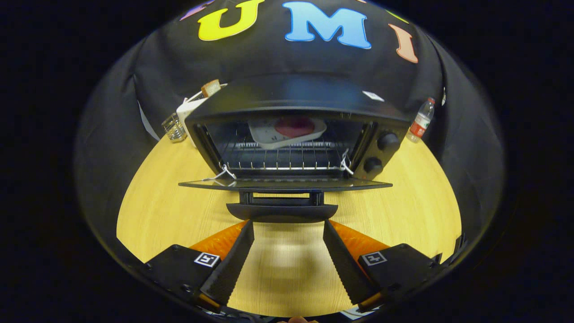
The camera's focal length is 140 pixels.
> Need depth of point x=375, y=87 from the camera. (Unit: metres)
0.525
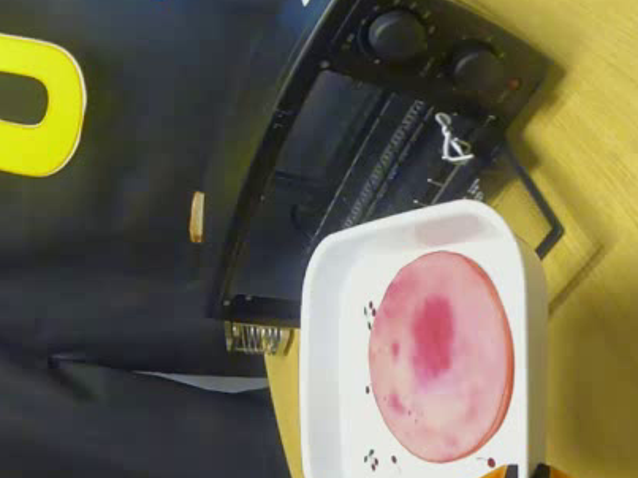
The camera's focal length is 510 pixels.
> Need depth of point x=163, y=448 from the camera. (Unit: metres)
0.871
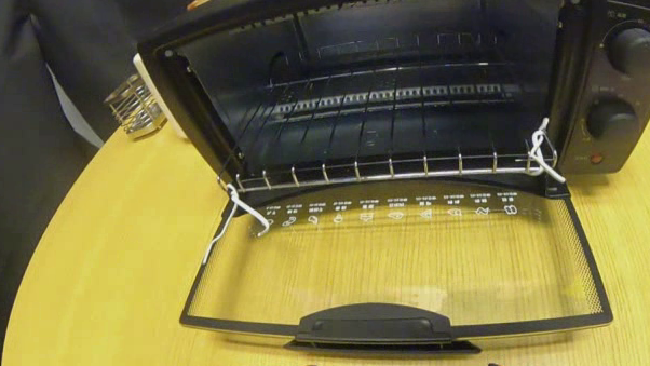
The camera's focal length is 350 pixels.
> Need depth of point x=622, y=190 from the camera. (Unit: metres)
0.207
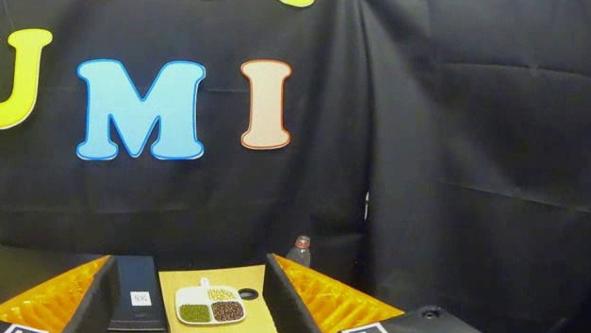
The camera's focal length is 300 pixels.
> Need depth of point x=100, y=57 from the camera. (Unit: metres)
0.615
